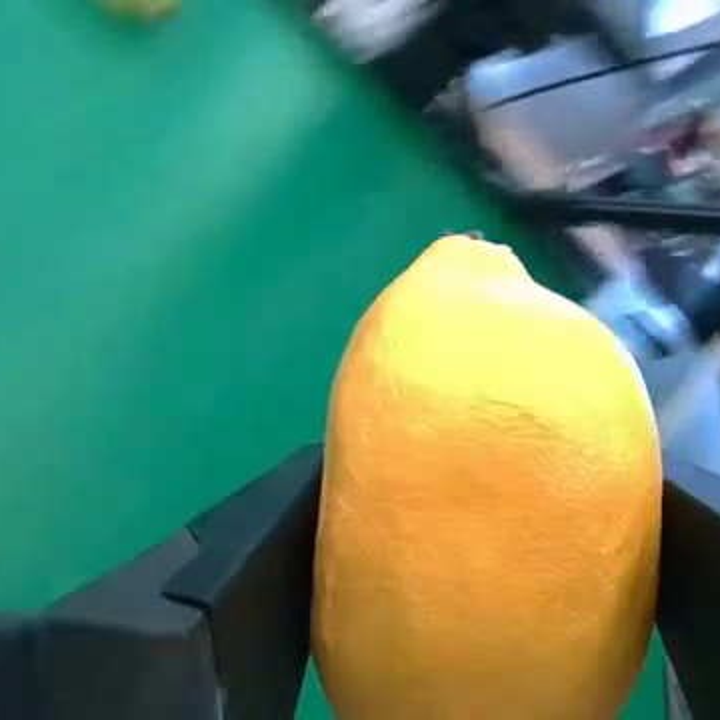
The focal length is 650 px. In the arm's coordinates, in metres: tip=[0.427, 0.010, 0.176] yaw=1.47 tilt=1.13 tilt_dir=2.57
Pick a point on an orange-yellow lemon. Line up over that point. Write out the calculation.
Orange-yellow lemon: at (491, 483)
Spot straight below the gripper: (80, 638)
Error right in the image: about -0.024 m, after correcting for the viewing angle (in raw pixels, the point is right of the landing spot)
Error up in the image: about -0.015 m, after correcting for the viewing angle (in raw pixels, the point is above the landing spot)
Image right, in the arm's axes = (cos(yaw), sin(yaw)) = (cos(1.47), sin(1.47)) = (0.101, 0.995)
Image up, in the arm's axes = (-sin(yaw), cos(yaw)) = (-0.995, 0.101)
Move = error right * image right + error up * image up = -0.024 * (0.101, 0.995) + (-0.015) * (-0.995, 0.101) = (0.013, -0.025) m
Goal = tip + move = (0.427, 0.010) + (0.013, -0.025) = (0.440, -0.015) m
Distance to move = sqrt(0.013^2 + (-0.025)^2) = 0.028 m
Lined up before the move (within 0.02 m)? 0.028 >= 0.02, so no
